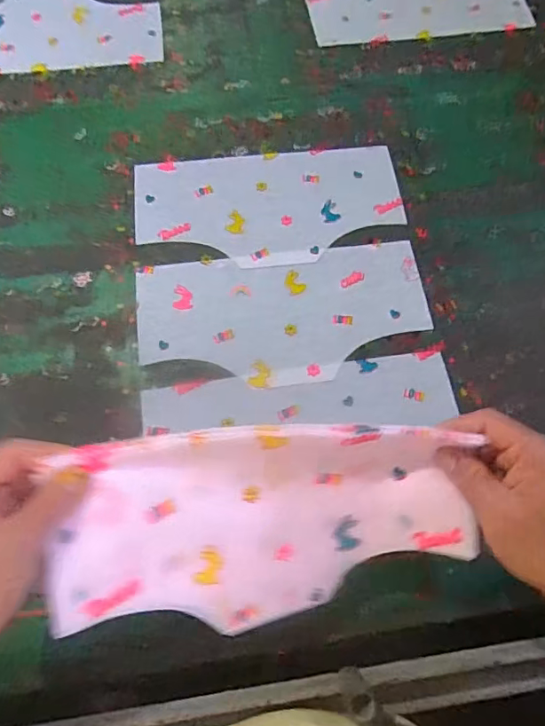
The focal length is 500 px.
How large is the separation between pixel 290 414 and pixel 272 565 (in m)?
0.156

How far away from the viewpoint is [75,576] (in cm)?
31.8

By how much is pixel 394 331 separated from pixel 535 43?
0.484m

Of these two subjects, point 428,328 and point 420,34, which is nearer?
point 428,328

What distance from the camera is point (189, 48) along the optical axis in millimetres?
673

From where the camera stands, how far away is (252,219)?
57.7cm

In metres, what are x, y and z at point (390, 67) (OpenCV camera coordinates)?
(0.158, -0.394, 0.672)

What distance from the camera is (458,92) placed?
652 mm

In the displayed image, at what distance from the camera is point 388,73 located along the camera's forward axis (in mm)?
666

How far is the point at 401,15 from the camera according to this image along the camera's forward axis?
0.707 metres

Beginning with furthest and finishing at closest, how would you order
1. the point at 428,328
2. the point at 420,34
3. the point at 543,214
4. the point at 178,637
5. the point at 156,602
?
the point at 420,34, the point at 543,214, the point at 428,328, the point at 178,637, the point at 156,602

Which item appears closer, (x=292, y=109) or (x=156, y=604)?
(x=156, y=604)

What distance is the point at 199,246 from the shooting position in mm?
562

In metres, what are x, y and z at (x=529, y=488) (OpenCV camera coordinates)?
(0.173, 0.085, 0.339)

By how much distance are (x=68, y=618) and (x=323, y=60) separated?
2.274 feet

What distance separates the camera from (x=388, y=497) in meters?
0.390

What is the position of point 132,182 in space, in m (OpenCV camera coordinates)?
(-0.165, -0.213, 0.593)

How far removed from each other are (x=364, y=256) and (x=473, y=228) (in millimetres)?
136

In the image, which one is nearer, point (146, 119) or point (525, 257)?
point (525, 257)

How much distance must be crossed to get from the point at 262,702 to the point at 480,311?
1.387 feet

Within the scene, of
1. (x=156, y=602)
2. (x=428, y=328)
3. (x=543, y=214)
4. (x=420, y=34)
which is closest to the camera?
(x=156, y=602)

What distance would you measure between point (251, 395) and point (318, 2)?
58.0cm

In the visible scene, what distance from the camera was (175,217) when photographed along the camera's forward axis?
57.6 centimetres
